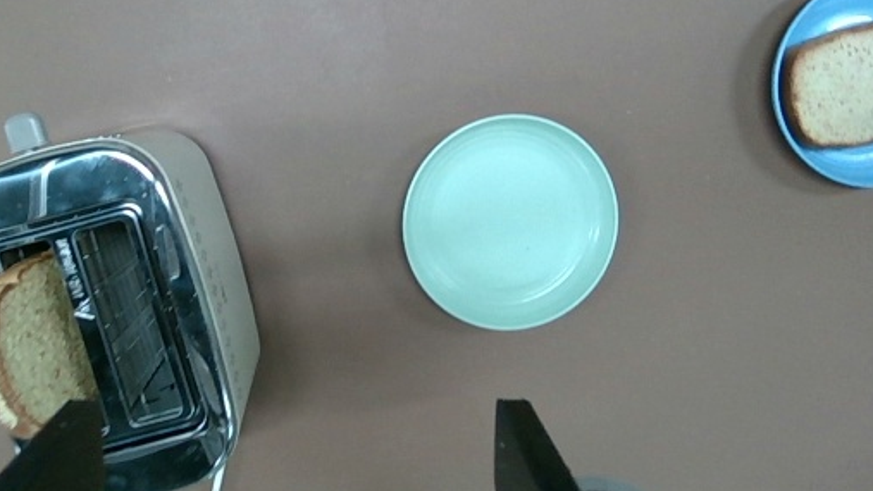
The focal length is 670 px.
- Must the end effector translate rightward to align with the slice at [30, 359]? (Y/N)
- N
- From the tips of the fingers, how far is it to the toaster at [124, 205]? Answer in cm. Tell me briefly.
- 30cm.
- How far should I advance the hand so its fingertips are level with the slice at [30, 359]? Answer in cm. Tell me briefly.
- Estimated 24cm.
